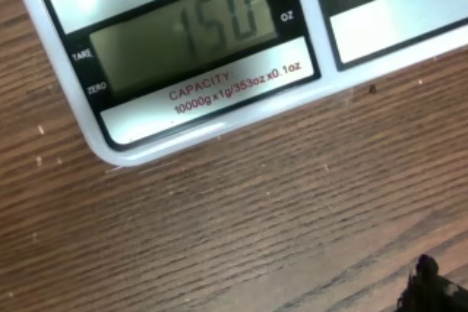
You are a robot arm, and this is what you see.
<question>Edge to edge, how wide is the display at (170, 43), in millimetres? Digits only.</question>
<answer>20</answer>
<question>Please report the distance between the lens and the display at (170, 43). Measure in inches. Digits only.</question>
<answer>5.5</answer>
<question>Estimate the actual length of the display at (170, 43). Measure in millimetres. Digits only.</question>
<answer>51</answer>
